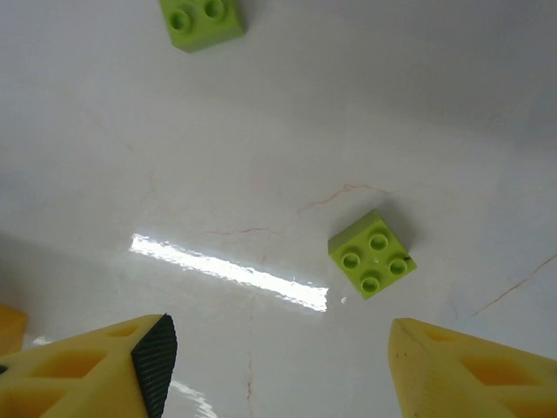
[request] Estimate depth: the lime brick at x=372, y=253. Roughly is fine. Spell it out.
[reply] seventeen centimetres
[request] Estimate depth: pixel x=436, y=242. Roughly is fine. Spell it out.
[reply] eighteen centimetres
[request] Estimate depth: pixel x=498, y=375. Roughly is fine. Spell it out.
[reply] seven centimetres
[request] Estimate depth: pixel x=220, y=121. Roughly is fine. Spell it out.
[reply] eighteen centimetres
